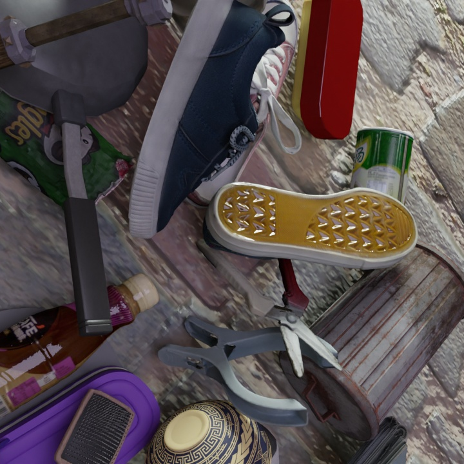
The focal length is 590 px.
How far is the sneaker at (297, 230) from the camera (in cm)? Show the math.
Edges: (204, 221), (417, 233)
True size across the line of sight ≈ 21.8 cm
Size in pixels = √((417 - 204)² + (233 - 221)²) = 213 px
Depth = focal length × true size / size in pixels = 590 × 21.8 / 213 = 60.4 cm
